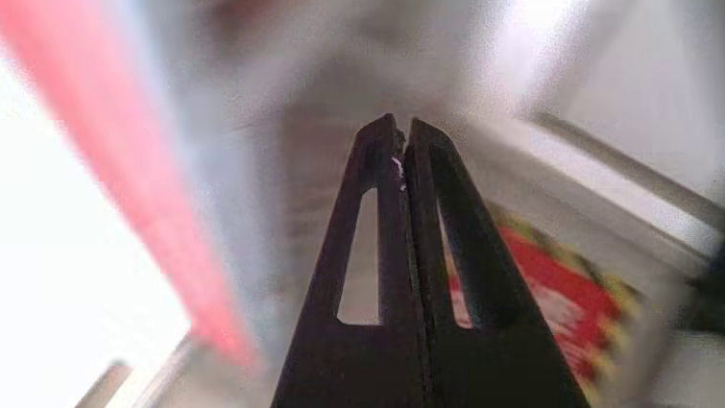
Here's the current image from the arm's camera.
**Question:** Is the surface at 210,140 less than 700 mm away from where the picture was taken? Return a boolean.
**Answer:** true

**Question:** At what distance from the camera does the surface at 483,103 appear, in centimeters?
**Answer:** Somewhere near 122.3 cm.

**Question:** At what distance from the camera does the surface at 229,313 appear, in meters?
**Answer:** About 0.608 m.

